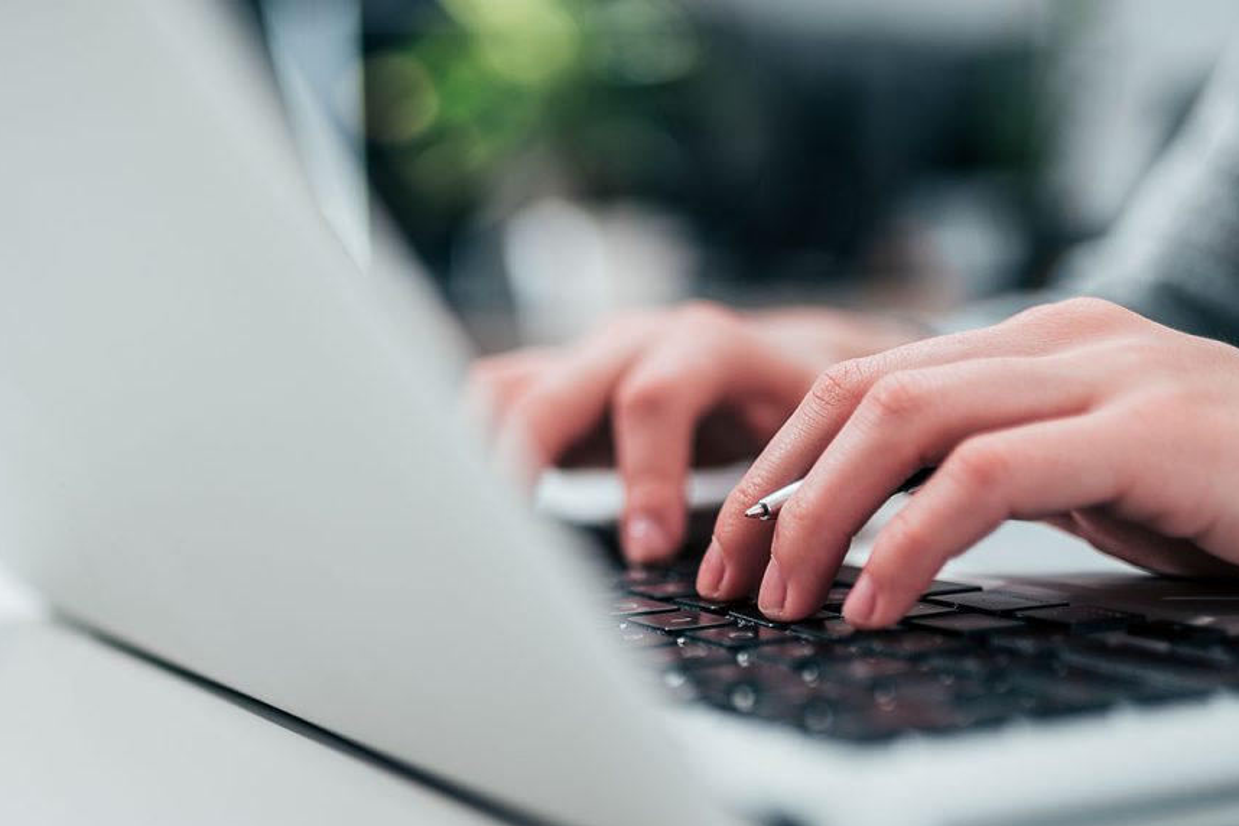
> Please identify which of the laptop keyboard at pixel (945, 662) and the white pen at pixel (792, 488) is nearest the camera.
the laptop keyboard
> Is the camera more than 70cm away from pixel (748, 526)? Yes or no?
no
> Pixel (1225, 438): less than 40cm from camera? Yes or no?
no
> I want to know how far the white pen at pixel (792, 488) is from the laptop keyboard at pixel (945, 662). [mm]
84mm
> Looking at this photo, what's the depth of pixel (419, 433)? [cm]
38.9cm
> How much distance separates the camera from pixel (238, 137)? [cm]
38.3cm
